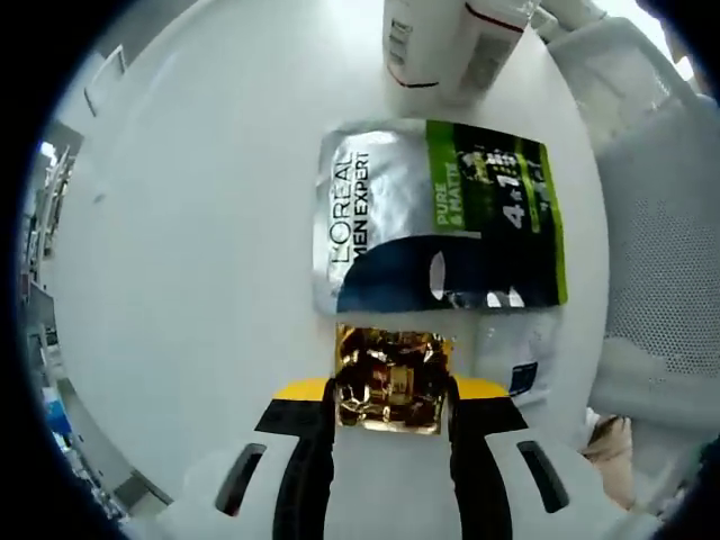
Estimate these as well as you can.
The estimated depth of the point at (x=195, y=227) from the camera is 12cm.
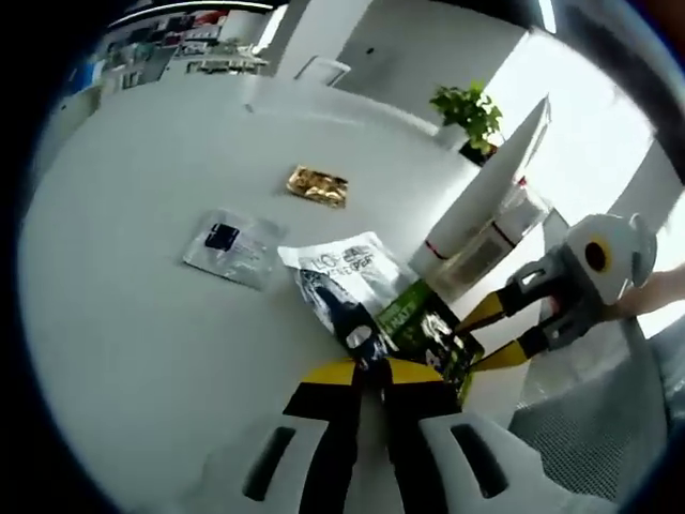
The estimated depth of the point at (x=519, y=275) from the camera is 17cm.
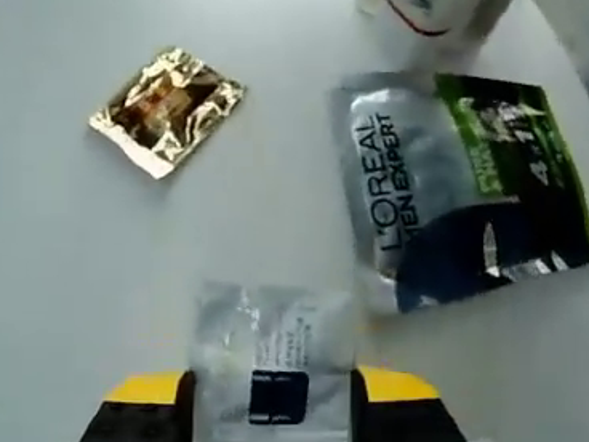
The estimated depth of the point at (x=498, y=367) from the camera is 13cm.
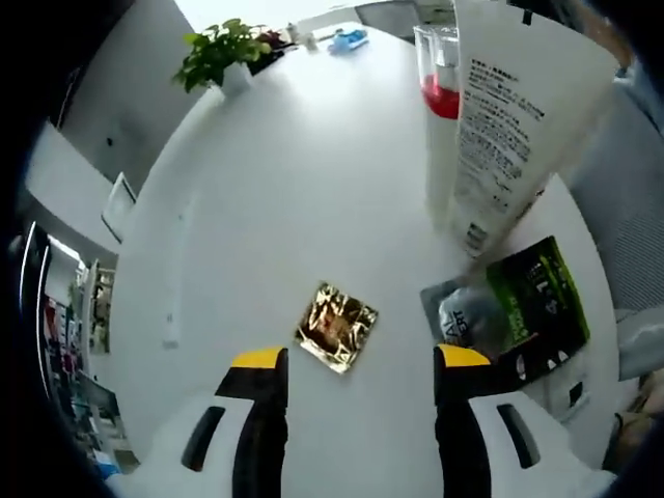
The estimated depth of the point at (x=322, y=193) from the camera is 24cm.
